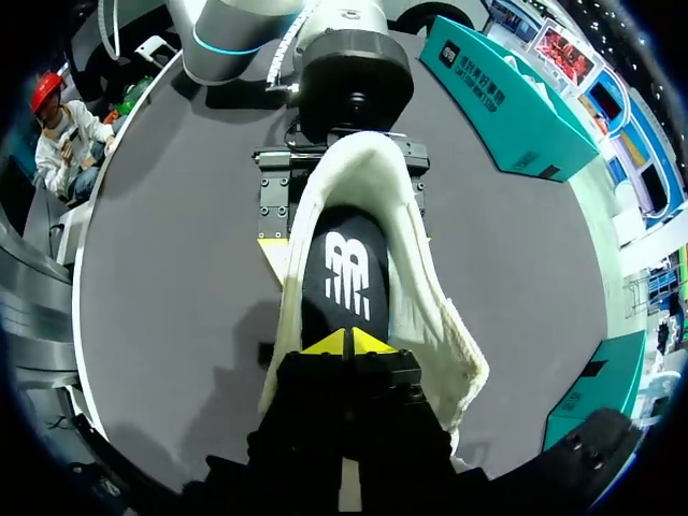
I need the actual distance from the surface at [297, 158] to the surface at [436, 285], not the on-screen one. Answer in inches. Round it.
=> ~5 inches.
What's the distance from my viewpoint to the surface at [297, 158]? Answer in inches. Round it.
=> ~6 inches.
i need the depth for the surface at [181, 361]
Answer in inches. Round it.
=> ~6 inches.
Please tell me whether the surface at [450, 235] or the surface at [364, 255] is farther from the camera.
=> The surface at [450, 235].
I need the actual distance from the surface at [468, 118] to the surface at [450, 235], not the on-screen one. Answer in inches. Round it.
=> ~10 inches.
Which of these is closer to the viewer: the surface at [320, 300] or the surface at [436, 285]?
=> The surface at [436, 285].
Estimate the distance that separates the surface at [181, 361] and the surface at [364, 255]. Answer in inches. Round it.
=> ~7 inches.
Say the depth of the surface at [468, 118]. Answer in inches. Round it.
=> ~13 inches.
